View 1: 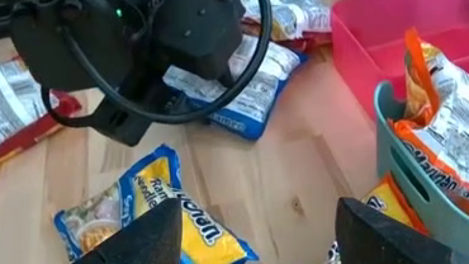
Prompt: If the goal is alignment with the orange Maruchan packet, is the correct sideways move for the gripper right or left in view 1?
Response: right

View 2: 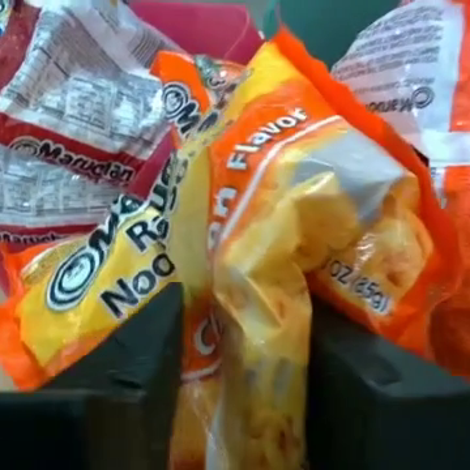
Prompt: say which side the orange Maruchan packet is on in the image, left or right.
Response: right

